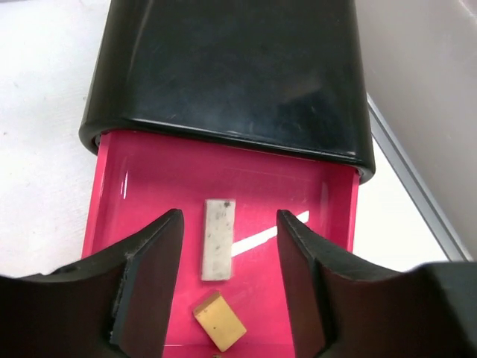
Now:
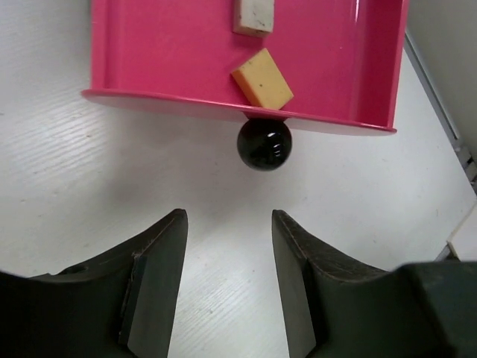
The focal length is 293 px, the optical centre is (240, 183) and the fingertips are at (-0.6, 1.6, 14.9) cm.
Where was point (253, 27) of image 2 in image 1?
[212, 280]
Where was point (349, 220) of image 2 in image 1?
out of view
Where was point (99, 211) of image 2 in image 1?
out of view
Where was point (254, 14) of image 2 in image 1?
[213, 270]
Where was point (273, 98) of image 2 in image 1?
[225, 337]
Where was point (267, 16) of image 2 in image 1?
[225, 269]
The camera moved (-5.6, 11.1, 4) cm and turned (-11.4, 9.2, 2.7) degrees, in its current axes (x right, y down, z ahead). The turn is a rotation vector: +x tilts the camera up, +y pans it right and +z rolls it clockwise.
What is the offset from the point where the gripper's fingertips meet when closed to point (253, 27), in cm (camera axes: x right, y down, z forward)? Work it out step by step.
Same point in image 1: (212, 280)
Lens distortion: small
Without the rotation = (212, 280) rotated by (11.4, -9.2, -2.7) degrees = (169, 222)
Parallax in y = 222 - 27 = 195 px
Pixels from centre = 222 - 183 = 39 px
Depth = (focal length * move down - pixels from centre * move ahead) / parallax = (293 * 11.1 - 39 * 4) / 195 = (3252.3 - 156) / 195 = 3096.3 / 195 = 15.9 cm
Right of the camera = (x - centre x) * depth / focal length = (253 - 240) * 15.9 / 293 = 0.7 cm
Down from the camera = (y - centre y) * depth / focal length = (27 - 183) * 15.9 / 293 = -8.5 cm
From the fingertips = (right, down, depth) - fingertips = (0.7, -8.5, 15.9) - (-0.6, 1.6, 14.9) = (1.3, -10.1, 1.0) cm
Between the fingers? no
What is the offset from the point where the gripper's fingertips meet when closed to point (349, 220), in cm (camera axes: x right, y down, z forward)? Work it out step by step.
Same point in image 1: out of view, so can't triangulate
Depth by eye: about 32.8 cm
Right of the camera = (x - centre x) * depth / focal length = (349 - 240) * 32.8 / 293 = 12.2 cm
Down from the camera = (y - centre y) * depth / focal length = (220 - 183) * 32.8 / 293 = 4.1 cm
From the fingertips = (right, down, depth) - fingertips = (12.2, 4.1, 32.8) - (-0.6, 1.6, 14.9) = (12.8, 2.5, 17.9) cm
Between the fingers? no
